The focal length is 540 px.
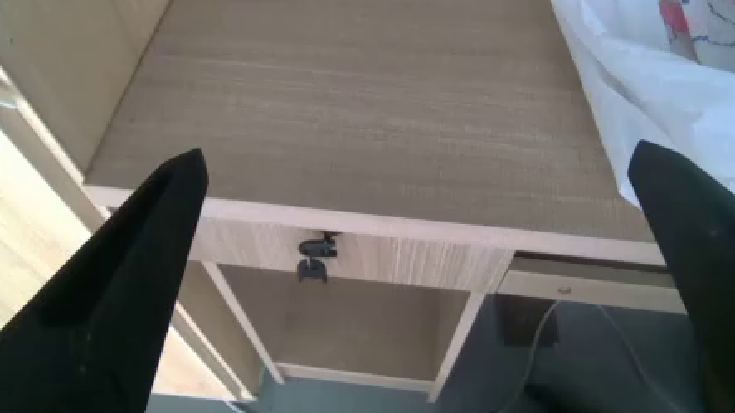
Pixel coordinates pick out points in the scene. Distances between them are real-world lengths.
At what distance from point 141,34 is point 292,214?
191mm

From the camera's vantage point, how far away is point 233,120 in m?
0.37

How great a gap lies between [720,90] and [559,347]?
728 mm

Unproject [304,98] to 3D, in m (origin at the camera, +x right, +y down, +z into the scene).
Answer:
(-0.045, -0.077, 0.384)

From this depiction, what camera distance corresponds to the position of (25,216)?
362 mm

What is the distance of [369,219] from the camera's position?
0.34 meters

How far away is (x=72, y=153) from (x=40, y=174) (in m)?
0.02

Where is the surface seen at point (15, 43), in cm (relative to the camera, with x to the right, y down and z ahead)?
(-18.2, -8.4, 27.4)

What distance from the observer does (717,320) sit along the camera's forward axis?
94mm

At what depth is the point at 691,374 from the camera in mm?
906

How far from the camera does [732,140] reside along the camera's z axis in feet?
0.94

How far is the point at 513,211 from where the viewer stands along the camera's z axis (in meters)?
0.34

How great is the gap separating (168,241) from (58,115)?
0.853 ft

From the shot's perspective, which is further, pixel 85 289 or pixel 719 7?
pixel 719 7

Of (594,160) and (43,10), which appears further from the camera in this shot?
(594,160)

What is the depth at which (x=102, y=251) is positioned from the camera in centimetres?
9.1
